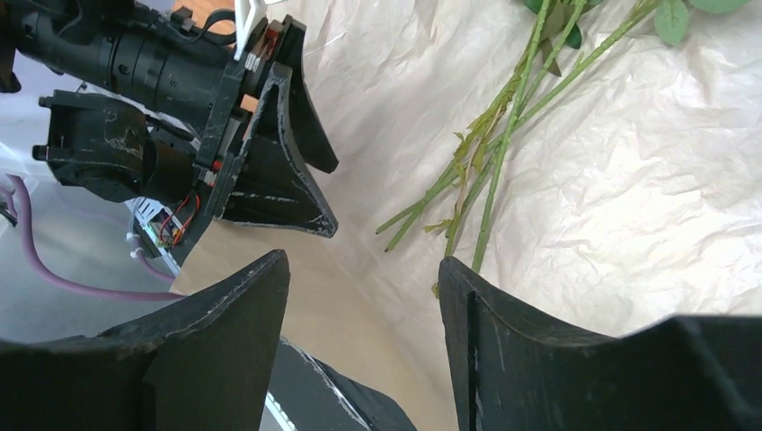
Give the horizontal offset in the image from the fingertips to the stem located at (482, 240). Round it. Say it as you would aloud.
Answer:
right by four inches
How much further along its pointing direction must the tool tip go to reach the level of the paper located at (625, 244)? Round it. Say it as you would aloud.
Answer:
three inches
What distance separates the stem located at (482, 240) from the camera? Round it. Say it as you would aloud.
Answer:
twelve inches
